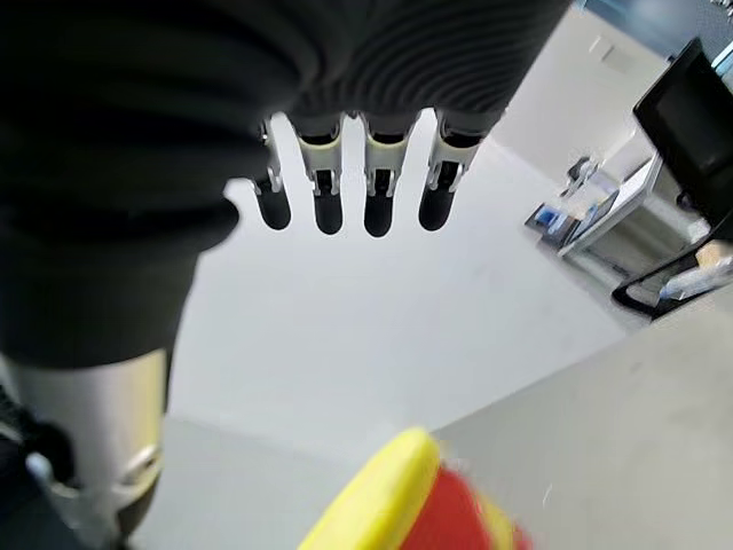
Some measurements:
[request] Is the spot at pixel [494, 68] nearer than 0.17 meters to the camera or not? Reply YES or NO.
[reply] YES
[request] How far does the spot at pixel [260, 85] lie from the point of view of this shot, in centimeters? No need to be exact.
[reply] 5 centimeters
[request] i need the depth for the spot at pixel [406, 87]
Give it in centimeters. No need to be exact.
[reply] 7 centimeters
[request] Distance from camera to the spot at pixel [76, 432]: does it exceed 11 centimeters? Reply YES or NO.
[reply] NO
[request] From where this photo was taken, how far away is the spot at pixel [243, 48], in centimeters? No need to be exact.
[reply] 5 centimeters
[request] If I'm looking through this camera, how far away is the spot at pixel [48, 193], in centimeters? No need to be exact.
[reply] 5 centimeters
